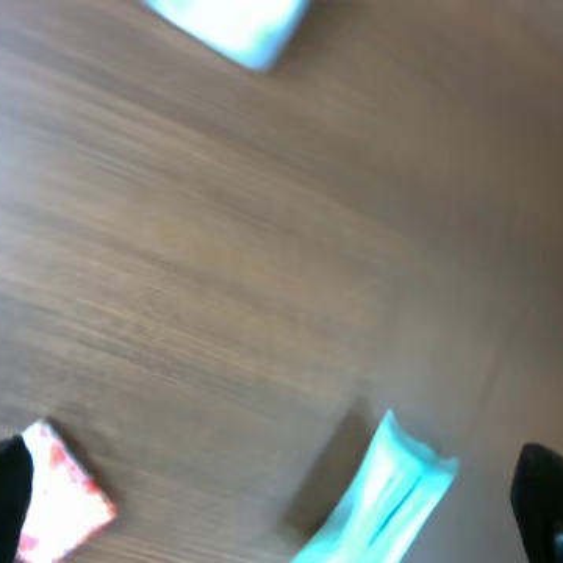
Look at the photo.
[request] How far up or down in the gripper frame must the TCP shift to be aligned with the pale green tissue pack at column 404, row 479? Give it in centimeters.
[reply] Down 21.4 cm
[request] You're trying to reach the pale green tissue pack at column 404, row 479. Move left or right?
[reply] Right
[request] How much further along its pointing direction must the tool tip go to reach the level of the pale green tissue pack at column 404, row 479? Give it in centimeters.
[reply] 20.4 cm
